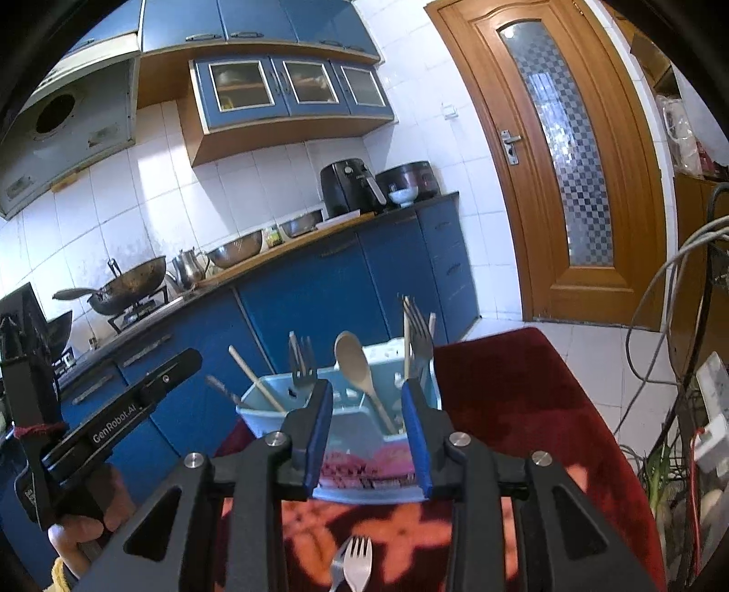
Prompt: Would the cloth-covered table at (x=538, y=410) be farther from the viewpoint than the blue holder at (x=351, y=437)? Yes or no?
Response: yes

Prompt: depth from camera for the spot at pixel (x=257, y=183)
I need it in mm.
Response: 1176 mm

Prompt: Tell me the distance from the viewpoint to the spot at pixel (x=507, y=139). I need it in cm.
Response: 103.4 cm

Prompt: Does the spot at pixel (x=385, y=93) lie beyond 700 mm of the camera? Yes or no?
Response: yes

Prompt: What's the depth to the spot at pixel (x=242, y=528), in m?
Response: 0.046 m

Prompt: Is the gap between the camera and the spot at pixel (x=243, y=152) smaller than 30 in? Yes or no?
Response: no

